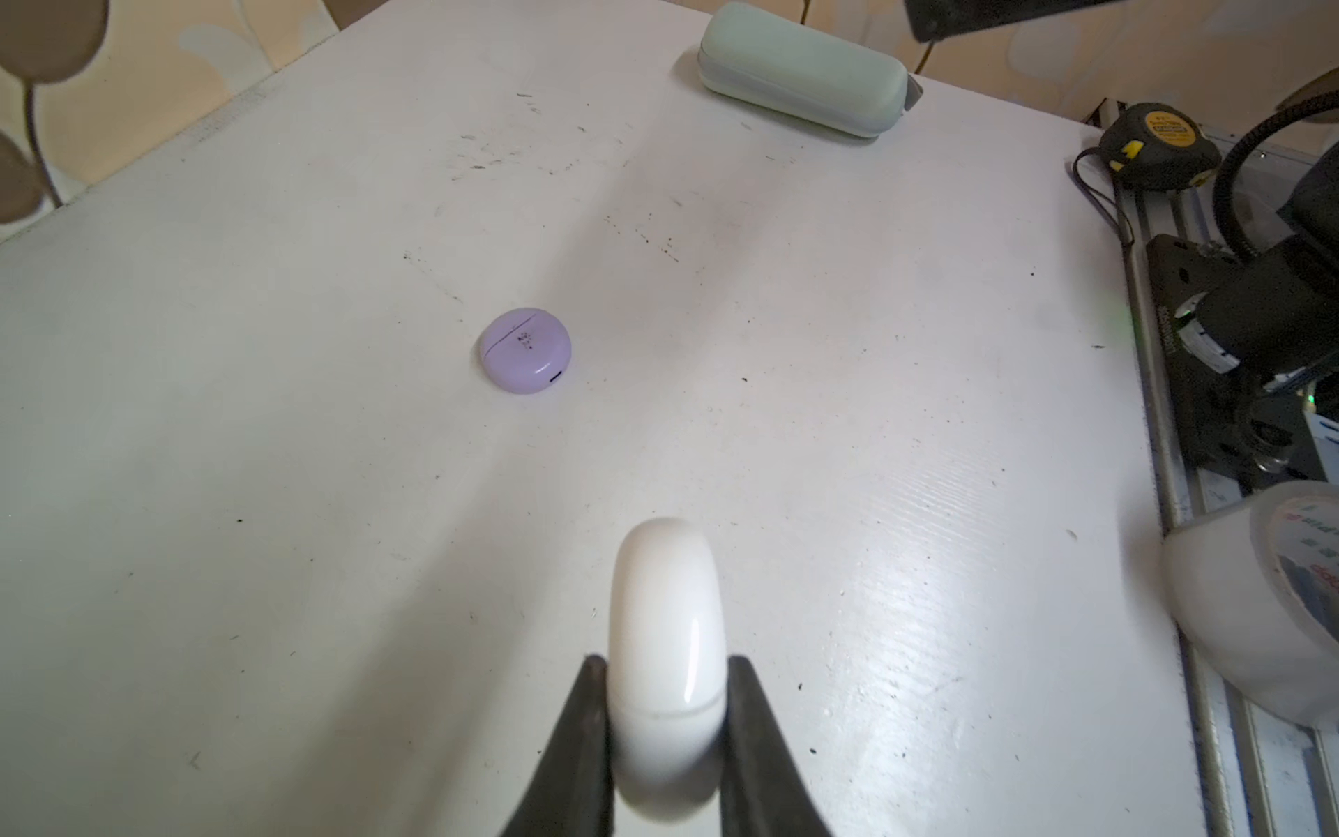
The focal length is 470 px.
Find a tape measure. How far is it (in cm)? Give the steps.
Position in the image: (1156, 145)
Endpoints: (1121, 113), (1186, 189)
Size in the image = √((1186 − 1121)² + (189 − 113)²) = 100 px
True size ≈ 8.2 cm
Depth = focal length × true size / size in the image = 470 × 8.2 / 100 = 38.5 cm
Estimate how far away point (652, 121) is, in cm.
40.3
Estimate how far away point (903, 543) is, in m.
0.243
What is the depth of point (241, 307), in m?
0.283
